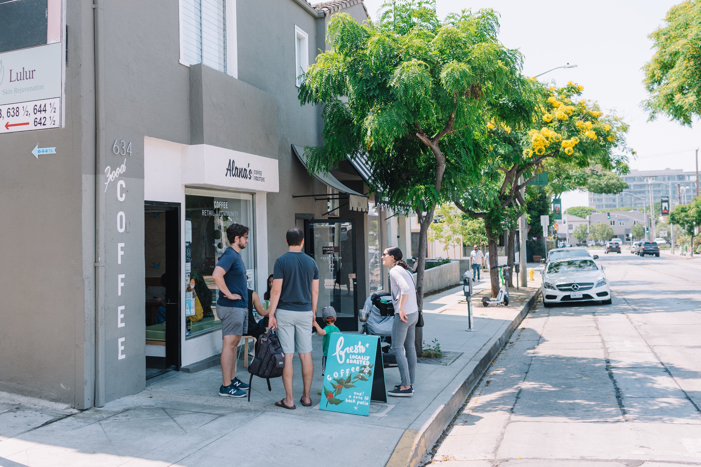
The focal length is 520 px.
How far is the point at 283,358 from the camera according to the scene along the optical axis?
5544mm

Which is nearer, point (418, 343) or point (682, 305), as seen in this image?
point (418, 343)

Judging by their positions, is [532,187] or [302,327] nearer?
[302,327]

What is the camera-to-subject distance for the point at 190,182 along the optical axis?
23.4ft

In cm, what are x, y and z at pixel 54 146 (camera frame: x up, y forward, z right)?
(92, 555, -314)

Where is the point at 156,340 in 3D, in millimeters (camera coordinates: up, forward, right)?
(-1512, 7403, -2739)

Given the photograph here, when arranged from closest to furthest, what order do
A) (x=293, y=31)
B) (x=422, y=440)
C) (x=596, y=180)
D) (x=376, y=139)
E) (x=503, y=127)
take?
(x=422, y=440), (x=376, y=139), (x=293, y=31), (x=503, y=127), (x=596, y=180)

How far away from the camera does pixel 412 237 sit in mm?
31845

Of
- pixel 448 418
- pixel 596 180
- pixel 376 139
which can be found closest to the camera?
pixel 448 418

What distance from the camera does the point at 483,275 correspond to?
94.7ft

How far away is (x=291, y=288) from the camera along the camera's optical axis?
218 inches

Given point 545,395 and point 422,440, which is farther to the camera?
point 545,395

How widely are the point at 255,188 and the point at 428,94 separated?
10.1 ft

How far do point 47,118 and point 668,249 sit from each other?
80.9m

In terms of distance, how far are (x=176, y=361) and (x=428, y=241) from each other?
2444 centimetres

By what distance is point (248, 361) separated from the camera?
7.76 m

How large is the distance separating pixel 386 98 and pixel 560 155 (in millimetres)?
9646

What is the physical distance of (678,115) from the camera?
15.6 metres

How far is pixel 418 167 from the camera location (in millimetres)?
8716

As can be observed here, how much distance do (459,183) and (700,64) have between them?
35.0ft

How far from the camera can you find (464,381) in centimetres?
694

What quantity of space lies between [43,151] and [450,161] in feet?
18.7

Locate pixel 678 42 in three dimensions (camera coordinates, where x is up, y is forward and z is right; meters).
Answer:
(5.30, 14.53, 9.14)
